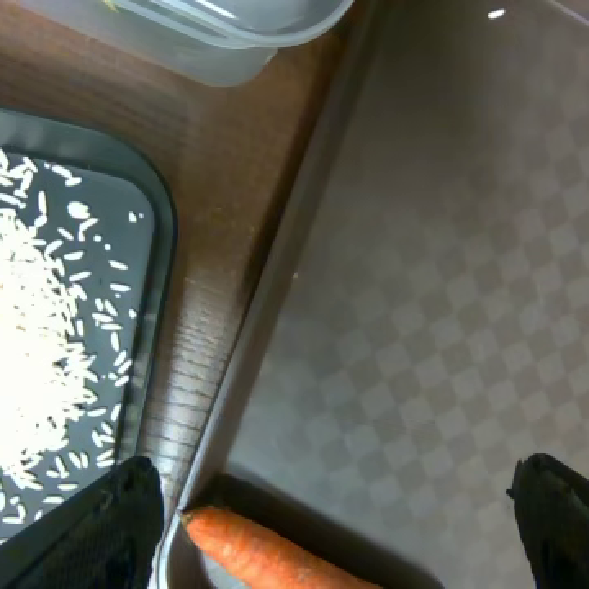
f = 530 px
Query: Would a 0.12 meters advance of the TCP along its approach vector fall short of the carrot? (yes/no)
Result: No
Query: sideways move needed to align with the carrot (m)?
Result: Left: 0.026 meters
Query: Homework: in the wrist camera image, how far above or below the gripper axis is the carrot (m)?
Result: Down: 0.092 meters
